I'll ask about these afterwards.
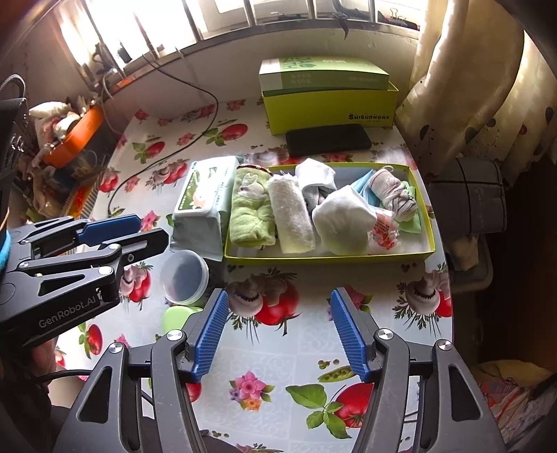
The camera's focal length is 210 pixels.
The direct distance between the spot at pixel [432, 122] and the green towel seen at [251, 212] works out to 16.8 inches.
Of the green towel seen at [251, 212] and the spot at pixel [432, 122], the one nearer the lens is the green towel seen at [251, 212].
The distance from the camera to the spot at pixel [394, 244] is 9.8 inches.
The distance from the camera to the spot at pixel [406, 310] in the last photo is 9.2 inches.
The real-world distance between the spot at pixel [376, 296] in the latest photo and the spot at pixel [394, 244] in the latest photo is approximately 2.8 inches.
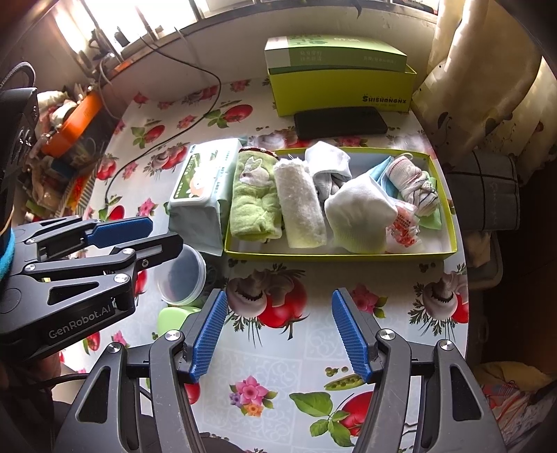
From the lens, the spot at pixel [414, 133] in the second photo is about 11.9 inches away.
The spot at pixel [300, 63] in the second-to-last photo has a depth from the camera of 12.5 inches.
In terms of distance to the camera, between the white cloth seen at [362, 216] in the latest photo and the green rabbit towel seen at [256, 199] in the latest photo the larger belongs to the green rabbit towel.
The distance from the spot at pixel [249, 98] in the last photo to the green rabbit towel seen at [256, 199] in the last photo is 13.2 inches.
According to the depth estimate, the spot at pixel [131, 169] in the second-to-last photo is 18.9 inches from the camera.
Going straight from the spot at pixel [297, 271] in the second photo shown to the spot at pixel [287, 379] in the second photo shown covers 5.2 inches.
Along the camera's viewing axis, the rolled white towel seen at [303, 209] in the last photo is 9.2 inches out.
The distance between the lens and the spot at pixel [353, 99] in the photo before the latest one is 13.3 inches.
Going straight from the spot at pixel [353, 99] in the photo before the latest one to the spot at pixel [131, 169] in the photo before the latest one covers 22.9 inches.
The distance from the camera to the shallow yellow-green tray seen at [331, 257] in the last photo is 8.8 inches.
